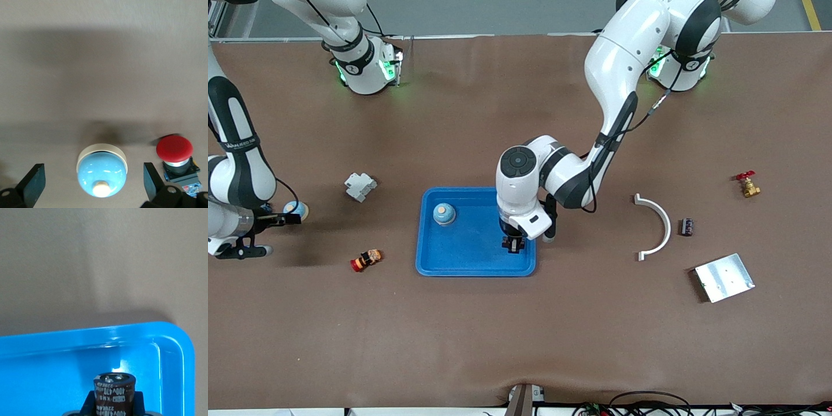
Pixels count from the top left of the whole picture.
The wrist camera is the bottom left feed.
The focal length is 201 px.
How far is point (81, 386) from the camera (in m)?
0.200
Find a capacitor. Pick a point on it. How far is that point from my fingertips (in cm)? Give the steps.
Where the fingertips would meet: at (115, 410), depth ≈ 16.4 cm
Capacitor: at (113, 408), depth ≈ 13.1 cm
Forward = object depth − fingertip depth = 13.1 − 16.4 = -3.3 cm
Right of the fingertips ≈ 0.1 cm
Down from the fingertips ≈ -1.4 cm
Straight-line distance = √(forward² + right² + down²) = √((-3.3)² + 0.1² + (-1.4)²) = 3.6 cm
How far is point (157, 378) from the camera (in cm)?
21.6
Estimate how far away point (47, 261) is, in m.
0.176
